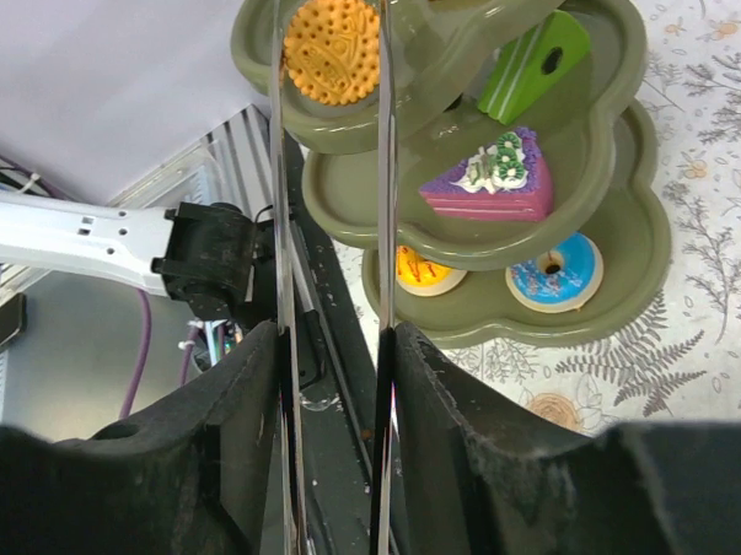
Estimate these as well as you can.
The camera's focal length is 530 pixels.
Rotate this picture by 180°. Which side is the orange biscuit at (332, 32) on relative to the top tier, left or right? Right.
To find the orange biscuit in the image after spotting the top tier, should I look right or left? Left.
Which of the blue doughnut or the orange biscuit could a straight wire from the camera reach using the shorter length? The orange biscuit.
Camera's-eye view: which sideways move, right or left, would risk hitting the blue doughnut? Right.
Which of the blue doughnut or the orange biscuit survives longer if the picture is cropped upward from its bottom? The orange biscuit.
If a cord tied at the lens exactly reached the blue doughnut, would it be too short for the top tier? No.
